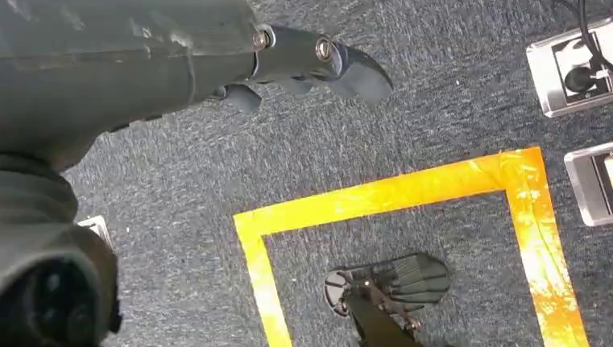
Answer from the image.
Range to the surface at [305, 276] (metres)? 0.274 m
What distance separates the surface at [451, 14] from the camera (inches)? 8.7 in
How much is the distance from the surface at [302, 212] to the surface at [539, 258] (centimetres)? 16.2 cm
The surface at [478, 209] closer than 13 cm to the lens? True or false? false
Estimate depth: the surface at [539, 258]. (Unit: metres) 0.214 m
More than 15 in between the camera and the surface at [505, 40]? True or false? false
